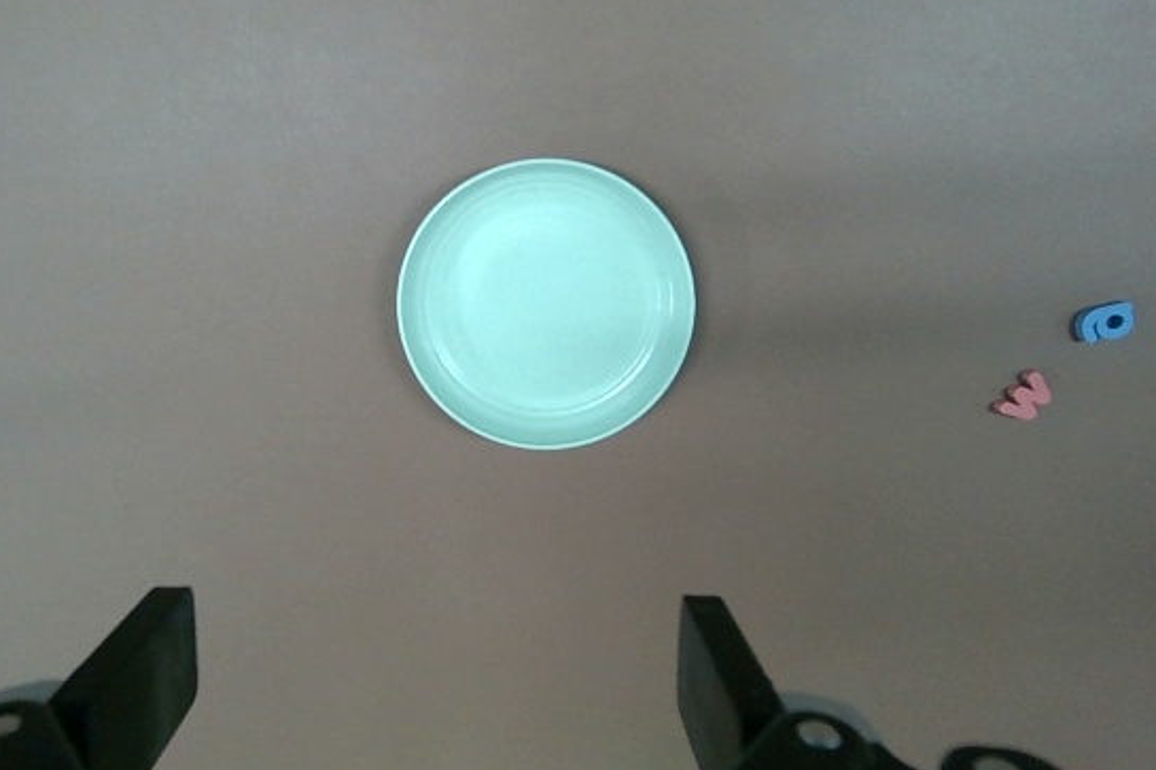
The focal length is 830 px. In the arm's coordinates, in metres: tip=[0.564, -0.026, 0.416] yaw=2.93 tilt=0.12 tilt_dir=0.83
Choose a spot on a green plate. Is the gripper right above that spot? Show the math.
Green plate: at (548, 289)
Going straight down, the gripper lands at: (510, 302)
Offset right in the image: about 0.027 m
Offset up in the image: about 0.009 m
Image right, in the arm's axes = (cos(yaw), sin(yaw)) = (cos(2.93), sin(2.93)) = (-0.978, 0.210)
Image up, in the arm's axes = (-sin(yaw), cos(yaw)) = (-0.210, -0.978)
Move = offset right * image right + offset up * image up = 0.027 * (-0.978, 0.210) + 0.009 * (-0.210, -0.978) = (-0.028, -0.003) m
Goal = tip + move = (0.564, -0.026) + (-0.028, -0.003) = (0.536, -0.029) m
Length of the move = sqrt((-0.028)^2 + (-0.003)^2) = 0.028 m
Lined up (within 0.02 m)? 0.028 >= 0.02, so no
